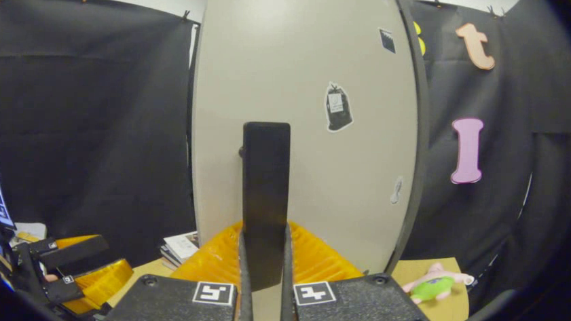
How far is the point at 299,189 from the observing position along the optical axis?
7.70 inches

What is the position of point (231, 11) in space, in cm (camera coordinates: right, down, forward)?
(-4.1, -13.7, 13.7)

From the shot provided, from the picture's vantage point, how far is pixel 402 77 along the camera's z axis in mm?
289

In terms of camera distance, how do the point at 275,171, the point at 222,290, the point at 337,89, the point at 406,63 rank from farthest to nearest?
1. the point at 406,63
2. the point at 337,89
3. the point at 275,171
4. the point at 222,290

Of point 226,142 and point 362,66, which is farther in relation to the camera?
point 362,66

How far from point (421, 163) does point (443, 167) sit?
62.2 cm

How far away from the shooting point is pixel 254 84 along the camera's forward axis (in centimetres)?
15.7

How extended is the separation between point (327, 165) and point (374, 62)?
0.546 ft

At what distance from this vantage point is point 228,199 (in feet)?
0.509

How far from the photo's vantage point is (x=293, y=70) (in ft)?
0.577

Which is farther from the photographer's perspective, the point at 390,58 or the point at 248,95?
the point at 390,58

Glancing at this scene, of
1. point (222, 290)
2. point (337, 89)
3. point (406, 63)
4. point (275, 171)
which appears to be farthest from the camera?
point (406, 63)

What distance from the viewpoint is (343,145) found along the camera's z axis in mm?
225

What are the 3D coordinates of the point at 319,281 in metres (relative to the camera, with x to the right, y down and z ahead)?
(0.016, 0.061, 0.083)

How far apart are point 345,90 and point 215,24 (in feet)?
0.488

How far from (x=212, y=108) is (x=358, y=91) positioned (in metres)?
0.166

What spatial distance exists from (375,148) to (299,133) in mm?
126

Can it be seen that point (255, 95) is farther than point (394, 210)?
No

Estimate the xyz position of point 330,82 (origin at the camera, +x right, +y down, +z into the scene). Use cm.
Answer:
(4.6, -8.6, 20.2)

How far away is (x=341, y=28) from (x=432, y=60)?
2.956 ft

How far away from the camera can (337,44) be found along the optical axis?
20.3 centimetres

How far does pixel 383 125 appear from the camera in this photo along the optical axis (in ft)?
0.870

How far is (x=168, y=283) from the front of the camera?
66 millimetres
